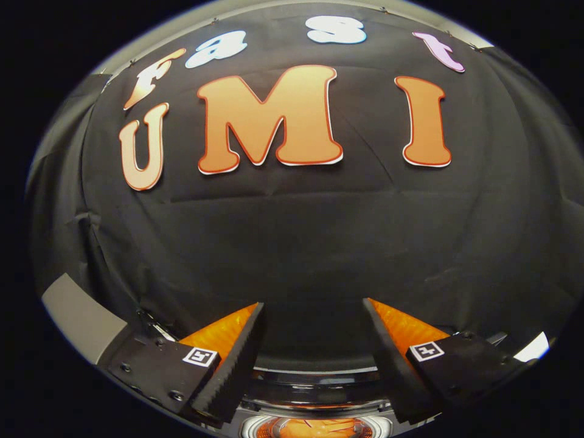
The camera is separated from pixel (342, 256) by 49 cm.
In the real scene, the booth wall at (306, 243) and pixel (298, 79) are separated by 49 cm, point to point.
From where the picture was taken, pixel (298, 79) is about 39 cm away.
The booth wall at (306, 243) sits 49 cm from the camera.
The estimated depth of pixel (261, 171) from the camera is 46 cm.
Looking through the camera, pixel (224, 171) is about 47 cm away.
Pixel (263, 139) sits 44 cm from the camera.
